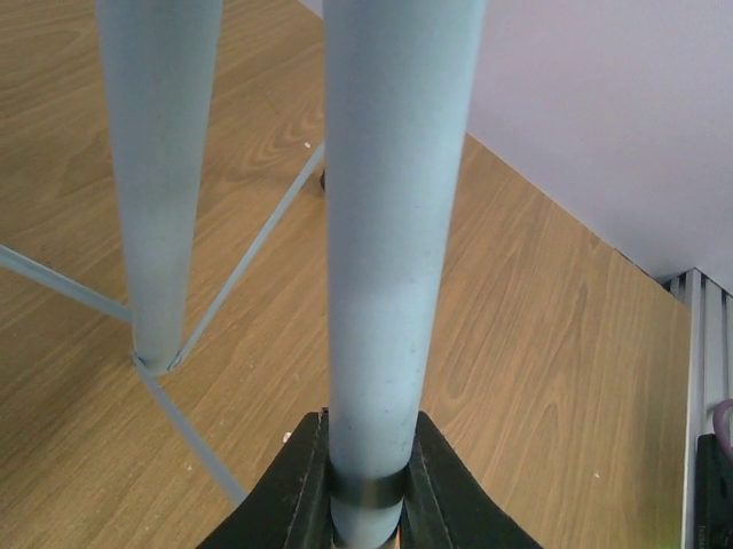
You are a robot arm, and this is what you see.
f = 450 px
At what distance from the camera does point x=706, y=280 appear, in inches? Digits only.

19.7

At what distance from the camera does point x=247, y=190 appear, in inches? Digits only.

12.3

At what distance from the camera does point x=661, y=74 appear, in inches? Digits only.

15.5

